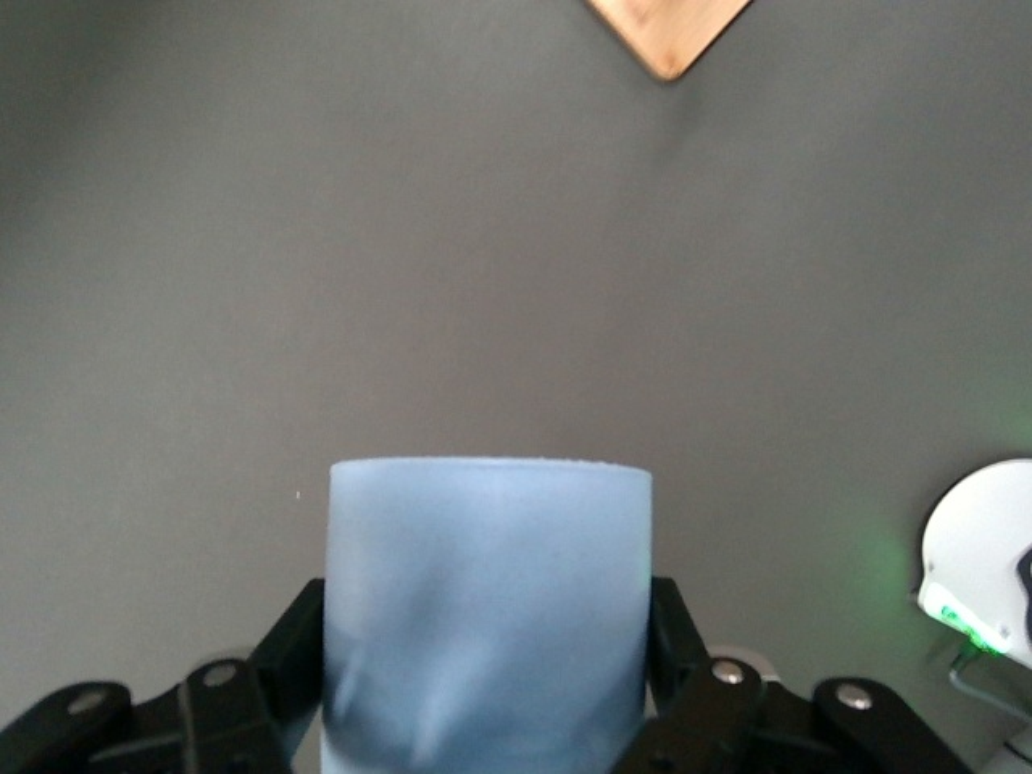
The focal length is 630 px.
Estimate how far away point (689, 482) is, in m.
0.542
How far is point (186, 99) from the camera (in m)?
0.464
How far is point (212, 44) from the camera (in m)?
0.454
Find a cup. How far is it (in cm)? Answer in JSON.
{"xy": [489, 579], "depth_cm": 10.5}
